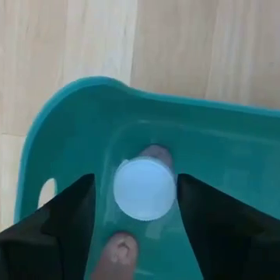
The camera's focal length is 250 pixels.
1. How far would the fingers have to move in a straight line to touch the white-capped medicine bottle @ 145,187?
7 millimetres
